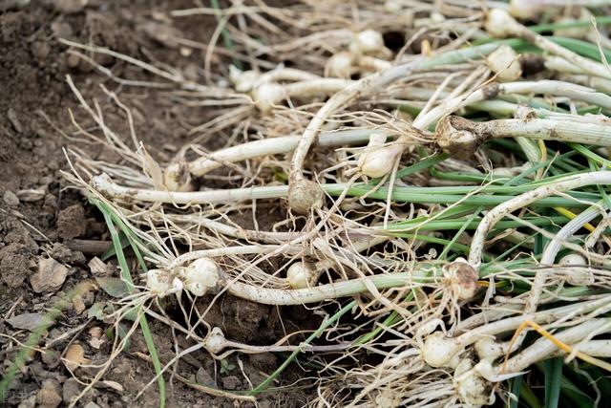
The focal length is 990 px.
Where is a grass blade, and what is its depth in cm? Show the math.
Position in the image: (299, 349)
Endpoints: (249, 395), (355, 300)
Apparent span = sqrt((355 - 249)^2 + (395 - 300)^2) = 142 px
Actual span ≈ 5.6 cm
Depth = focal length * actual span / apparent span = 990 * 5.6 / 142 = 39.0 cm
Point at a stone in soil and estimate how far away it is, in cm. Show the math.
Position in the image: (29, 321)
Endpoints: (7, 322), (50, 320)
Apparent span = sqrt((50 - 7)^2 + (322 - 320)^2) = 43 px
Actual span ≈ 1.7 cm
Depth = focal length * actual span / apparent span = 990 * 1.7 / 43 = 39.1 cm
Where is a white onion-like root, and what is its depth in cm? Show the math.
Position in the image: (378, 157)
Endpoints: (364, 175), (389, 144)
Apparent span = sqrt((389 - 364)^2 + (175 - 144)^2) = 40 px
Actual span ≈ 1.7 cm
Depth = focal length * actual span / apparent span = 990 * 1.7 / 40 = 42.1 cm
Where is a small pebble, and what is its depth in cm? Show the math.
Position in the image: (49, 275)
Endpoints: (32, 289), (62, 265)
Apparent span = sqrt((62 - 32)^2 + (289 - 265)^2) = 38 px
Actual span ≈ 1.6 cm
Depth = focal length * actual span / apparent span = 990 * 1.6 / 38 = 41.7 cm
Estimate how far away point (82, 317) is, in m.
0.404
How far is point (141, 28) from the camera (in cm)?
54.0
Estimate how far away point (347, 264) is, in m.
0.405
